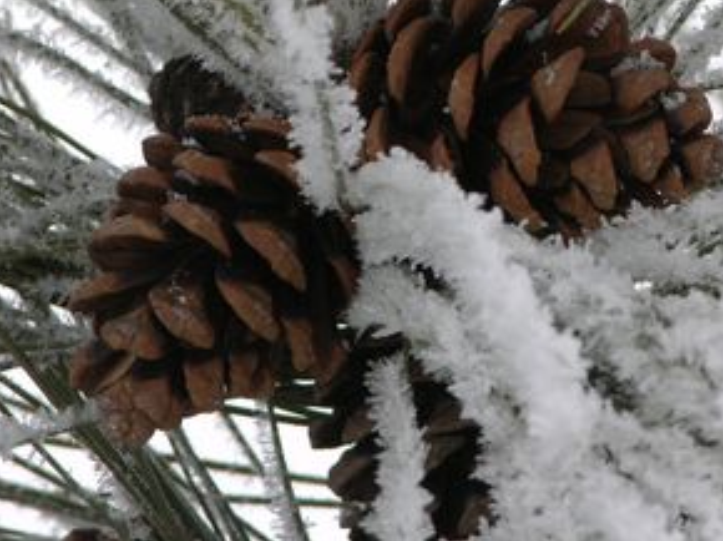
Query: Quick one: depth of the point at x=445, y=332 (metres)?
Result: 0.414 m
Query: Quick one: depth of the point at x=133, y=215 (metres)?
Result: 0.438 m
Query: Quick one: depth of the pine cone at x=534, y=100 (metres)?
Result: 0.445 m
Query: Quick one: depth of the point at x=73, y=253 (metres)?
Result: 0.486 m
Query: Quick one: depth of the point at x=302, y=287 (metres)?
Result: 0.439 m
